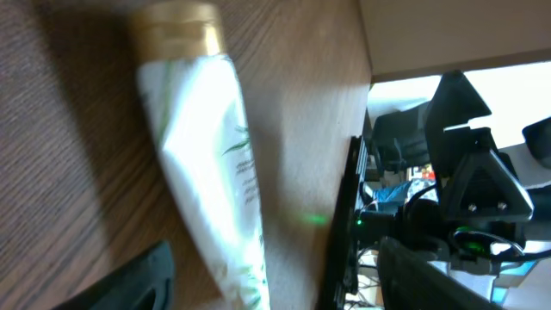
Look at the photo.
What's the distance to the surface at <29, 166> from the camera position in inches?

4.6

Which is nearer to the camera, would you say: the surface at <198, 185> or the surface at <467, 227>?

surface at <198, 185>

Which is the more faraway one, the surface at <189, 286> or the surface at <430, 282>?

surface at <189, 286>

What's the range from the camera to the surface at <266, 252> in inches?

10.9

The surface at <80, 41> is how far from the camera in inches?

5.4

